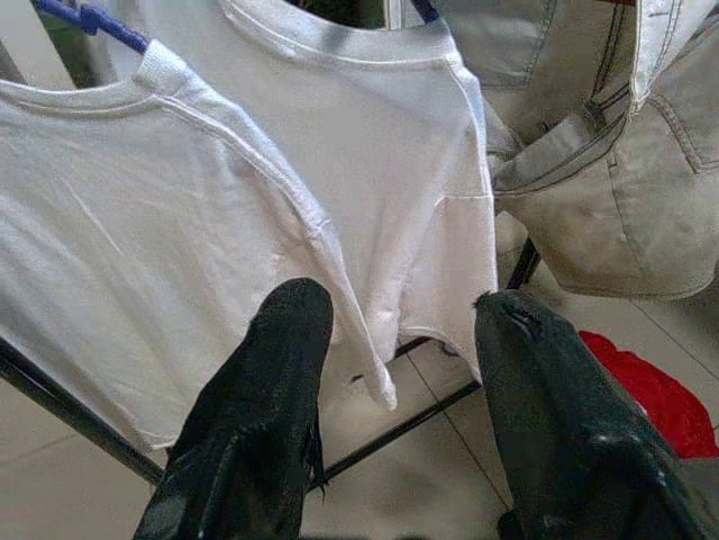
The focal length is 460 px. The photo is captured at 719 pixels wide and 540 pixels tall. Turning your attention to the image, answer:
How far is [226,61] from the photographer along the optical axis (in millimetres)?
337

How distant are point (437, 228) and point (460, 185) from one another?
2.31 inches

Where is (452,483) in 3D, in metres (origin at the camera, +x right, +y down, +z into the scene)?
(0.171, 0.394, 0.845)

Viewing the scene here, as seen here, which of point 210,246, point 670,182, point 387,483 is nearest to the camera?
point 210,246

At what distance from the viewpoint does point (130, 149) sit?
0.274m

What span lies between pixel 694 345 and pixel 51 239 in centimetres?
116.8

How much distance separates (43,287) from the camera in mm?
357

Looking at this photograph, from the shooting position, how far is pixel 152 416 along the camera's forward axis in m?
0.469

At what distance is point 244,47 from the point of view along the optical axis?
1.065ft

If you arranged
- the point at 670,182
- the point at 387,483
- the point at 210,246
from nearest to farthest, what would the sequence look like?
the point at 210,246 < the point at 670,182 < the point at 387,483

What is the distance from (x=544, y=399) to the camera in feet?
0.222

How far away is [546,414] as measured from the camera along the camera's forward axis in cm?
6.6

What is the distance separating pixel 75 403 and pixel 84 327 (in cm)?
11.8

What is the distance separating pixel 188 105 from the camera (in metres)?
0.239

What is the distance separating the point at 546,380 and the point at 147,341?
1.308 ft

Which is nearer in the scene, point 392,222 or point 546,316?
point 546,316

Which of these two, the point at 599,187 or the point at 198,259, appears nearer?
the point at 198,259

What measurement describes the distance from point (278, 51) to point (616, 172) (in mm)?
367

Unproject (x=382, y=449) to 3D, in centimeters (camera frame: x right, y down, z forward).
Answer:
(4.2, 33.9, 86.9)

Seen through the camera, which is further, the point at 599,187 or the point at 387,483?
the point at 387,483

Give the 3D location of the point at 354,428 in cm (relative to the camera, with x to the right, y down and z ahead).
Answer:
(-1.2, 30.4, 88.6)

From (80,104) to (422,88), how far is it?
20.9 centimetres

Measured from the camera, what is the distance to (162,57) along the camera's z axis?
218 millimetres
